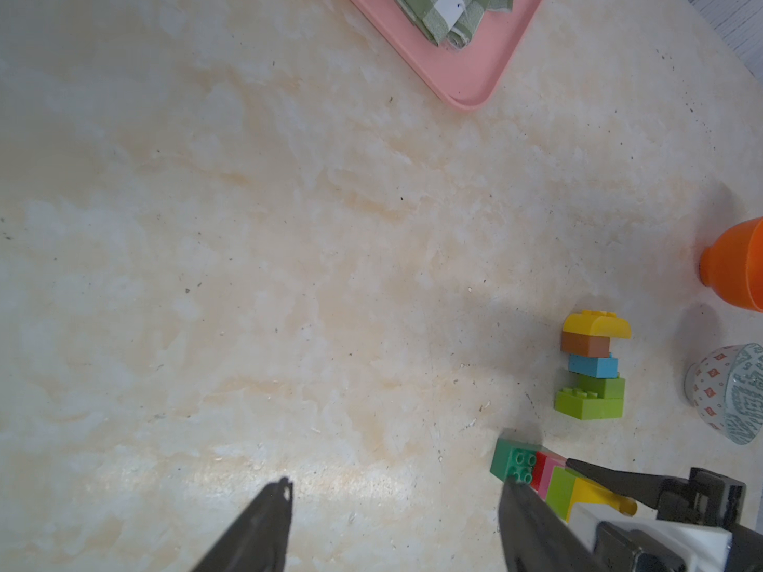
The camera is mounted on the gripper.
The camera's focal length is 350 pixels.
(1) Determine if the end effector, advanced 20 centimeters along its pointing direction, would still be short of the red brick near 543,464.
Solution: no
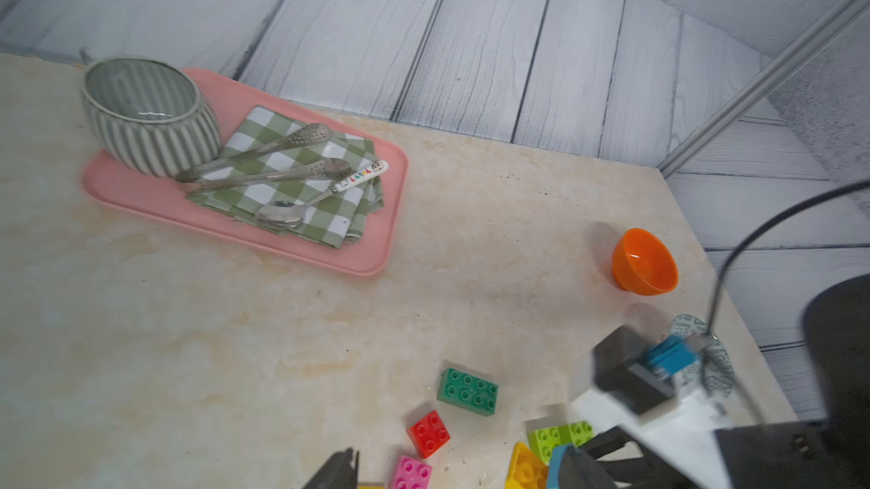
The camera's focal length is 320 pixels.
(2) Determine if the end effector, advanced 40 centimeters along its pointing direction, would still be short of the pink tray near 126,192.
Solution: no
